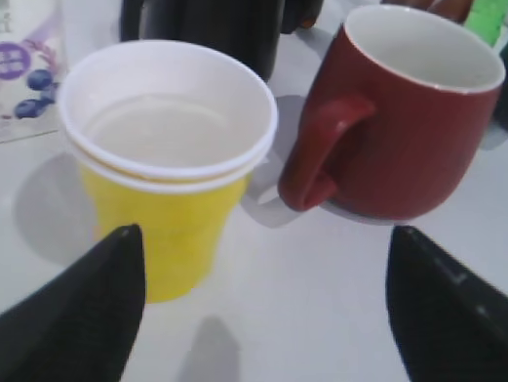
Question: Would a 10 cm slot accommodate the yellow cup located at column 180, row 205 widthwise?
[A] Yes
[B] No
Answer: A

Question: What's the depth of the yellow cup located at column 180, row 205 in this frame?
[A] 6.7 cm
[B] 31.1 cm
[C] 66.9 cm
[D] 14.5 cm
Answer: D

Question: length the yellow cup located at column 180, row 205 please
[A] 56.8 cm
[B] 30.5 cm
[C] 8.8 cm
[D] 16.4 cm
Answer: C

